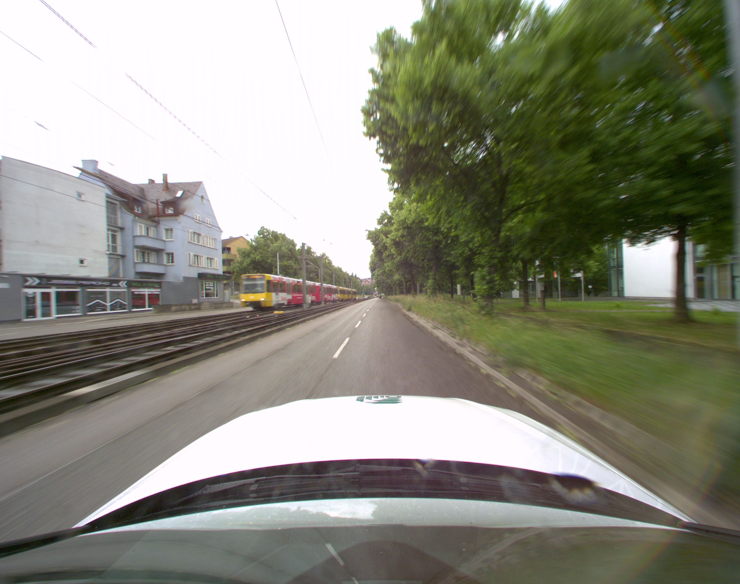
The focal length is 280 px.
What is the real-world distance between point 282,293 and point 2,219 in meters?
21.6

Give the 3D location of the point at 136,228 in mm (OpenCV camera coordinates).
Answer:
(-27752, -7089, 32165)

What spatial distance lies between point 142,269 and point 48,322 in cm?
1434

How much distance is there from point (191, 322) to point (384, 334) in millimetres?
12491

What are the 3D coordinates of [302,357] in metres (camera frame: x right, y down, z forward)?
(-1.77, 1.60, 6.72)

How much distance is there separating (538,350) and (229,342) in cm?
775

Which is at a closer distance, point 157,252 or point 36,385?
point 36,385

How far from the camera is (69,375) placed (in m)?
5.59

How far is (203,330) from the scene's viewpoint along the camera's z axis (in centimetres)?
1129

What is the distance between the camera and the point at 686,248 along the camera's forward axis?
9469mm

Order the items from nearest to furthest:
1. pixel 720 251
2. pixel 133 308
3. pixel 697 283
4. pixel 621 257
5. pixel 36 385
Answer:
pixel 36 385 → pixel 720 251 → pixel 133 308 → pixel 697 283 → pixel 621 257

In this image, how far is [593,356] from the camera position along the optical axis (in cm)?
342

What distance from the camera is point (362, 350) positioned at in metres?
7.32

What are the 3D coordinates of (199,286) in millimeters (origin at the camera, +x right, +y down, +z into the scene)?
(-24094, -521, 37891)

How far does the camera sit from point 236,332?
33.3ft

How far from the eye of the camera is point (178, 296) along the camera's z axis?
33.9 metres

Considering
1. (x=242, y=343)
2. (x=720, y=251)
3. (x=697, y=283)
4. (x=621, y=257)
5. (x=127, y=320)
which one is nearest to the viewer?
(x=242, y=343)

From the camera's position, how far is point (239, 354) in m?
7.15

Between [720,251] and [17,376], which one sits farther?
[720,251]

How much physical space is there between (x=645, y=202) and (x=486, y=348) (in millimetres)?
6337

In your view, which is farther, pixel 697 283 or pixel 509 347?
pixel 697 283

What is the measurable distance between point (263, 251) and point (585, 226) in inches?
2551

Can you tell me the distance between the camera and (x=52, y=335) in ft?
37.2
